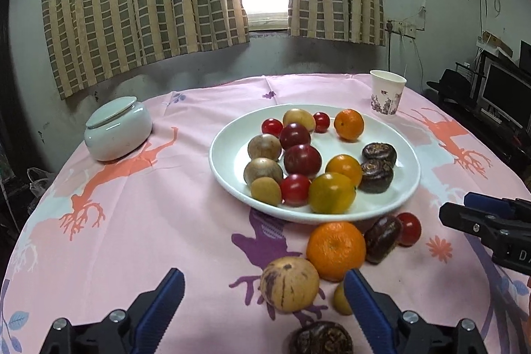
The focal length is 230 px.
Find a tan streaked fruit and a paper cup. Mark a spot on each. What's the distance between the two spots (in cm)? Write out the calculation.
Tan streaked fruit: at (289, 284), depth ≈ 13.9 cm
Paper cup: at (387, 91), depth ≈ 32.3 cm
Offset in the image plane ≈ 33.1 cm
Depth offset = 32.3 - 13.9 = 18.4 cm
Total distance = √(offset in the image plane² + depth offset²) = √(33.1² + 18.4²) = 37.9 cm
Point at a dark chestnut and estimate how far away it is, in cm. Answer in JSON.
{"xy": [322, 348], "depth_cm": 11.9}
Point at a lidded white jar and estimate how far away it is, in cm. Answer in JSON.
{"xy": [117, 129], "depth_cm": 30.4}
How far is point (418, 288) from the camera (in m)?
0.154
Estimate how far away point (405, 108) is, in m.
0.393
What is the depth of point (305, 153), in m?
0.223
